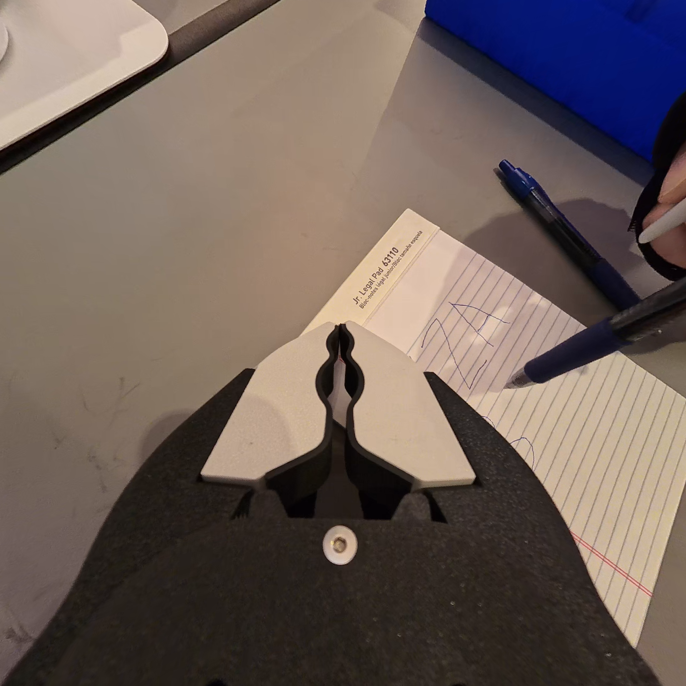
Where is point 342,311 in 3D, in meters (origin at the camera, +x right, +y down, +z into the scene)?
(0.000, -0.017, 0.157)

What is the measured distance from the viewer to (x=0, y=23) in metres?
0.170

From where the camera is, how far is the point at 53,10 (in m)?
0.184

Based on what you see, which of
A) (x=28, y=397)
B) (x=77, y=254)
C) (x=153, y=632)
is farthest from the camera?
(x=77, y=254)

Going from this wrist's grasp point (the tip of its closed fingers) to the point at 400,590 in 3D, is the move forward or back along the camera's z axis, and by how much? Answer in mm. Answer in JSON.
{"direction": "back", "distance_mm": 100}

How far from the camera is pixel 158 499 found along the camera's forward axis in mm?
59

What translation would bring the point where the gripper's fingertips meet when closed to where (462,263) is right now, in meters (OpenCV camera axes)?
(0.073, -0.041, 0.030)

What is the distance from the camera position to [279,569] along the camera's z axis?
0.046 m

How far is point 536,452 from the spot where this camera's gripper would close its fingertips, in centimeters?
11.9

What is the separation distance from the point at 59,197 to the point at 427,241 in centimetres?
20.6

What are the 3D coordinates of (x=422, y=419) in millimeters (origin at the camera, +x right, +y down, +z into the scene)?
(22, 21, 79)

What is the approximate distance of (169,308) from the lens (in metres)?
0.146

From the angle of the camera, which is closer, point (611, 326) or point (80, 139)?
point (611, 326)

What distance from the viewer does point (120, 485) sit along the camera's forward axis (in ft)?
0.403

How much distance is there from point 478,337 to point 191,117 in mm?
219

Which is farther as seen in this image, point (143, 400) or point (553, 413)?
point (553, 413)

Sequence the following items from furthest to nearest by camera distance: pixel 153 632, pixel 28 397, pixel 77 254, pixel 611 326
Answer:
pixel 77 254
pixel 28 397
pixel 611 326
pixel 153 632

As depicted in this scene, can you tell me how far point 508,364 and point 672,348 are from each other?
4.32 inches

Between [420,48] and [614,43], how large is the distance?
0.125m

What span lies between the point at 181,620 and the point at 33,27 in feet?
1.049

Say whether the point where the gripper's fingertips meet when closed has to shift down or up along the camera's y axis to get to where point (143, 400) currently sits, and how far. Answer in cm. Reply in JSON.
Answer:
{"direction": "down", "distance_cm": 3.4}

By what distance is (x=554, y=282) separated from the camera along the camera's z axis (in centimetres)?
17.8

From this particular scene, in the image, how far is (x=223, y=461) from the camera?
0.067 m

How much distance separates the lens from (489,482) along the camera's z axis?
0.064m

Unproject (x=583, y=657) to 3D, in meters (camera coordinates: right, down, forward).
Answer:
(0.032, 0.042, 0.039)

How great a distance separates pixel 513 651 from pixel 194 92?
0.277 m

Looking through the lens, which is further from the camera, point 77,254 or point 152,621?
point 77,254
